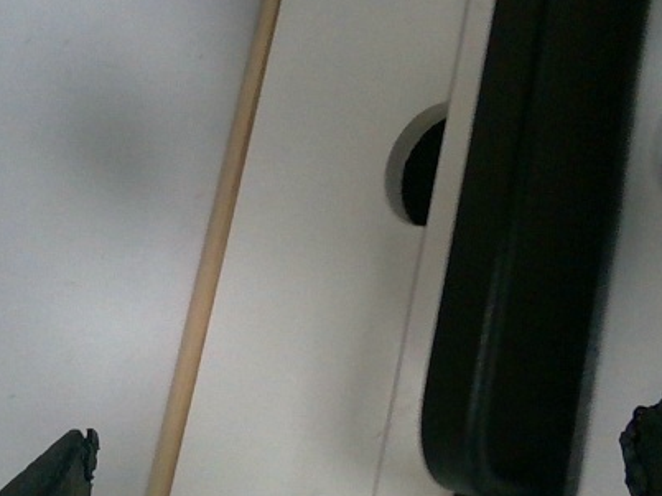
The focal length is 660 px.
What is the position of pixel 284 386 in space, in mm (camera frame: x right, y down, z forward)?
(-16, 47, 220)

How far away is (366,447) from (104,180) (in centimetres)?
15.1

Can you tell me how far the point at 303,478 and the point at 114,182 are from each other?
0.141m

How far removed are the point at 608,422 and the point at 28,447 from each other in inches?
7.84

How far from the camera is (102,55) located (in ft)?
0.853

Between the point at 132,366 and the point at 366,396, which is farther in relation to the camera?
the point at 132,366

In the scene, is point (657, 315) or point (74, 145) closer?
point (657, 315)

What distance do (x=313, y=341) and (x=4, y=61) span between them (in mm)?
151

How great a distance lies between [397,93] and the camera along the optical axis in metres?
0.218

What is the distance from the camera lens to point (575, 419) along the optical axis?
0.142 m

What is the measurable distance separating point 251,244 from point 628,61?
0.148m

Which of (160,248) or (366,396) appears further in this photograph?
(160,248)

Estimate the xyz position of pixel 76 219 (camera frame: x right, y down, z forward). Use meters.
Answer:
(-0.099, -0.011, 0.250)

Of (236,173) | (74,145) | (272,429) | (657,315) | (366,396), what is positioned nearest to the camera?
(657,315)

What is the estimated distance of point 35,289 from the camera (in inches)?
9.36

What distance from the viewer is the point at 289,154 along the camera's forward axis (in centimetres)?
25.6

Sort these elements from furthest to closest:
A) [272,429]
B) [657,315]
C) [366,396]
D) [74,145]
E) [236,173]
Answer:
[236,173] > [74,145] > [272,429] > [366,396] > [657,315]

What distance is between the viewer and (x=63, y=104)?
0.248 metres

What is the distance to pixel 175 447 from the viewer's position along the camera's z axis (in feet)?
0.847

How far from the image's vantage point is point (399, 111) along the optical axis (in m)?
0.216

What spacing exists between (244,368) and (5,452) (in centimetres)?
9.3

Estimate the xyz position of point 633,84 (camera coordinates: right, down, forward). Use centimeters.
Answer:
(6.9, -3.7, 15.8)

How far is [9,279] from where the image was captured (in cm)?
23.1
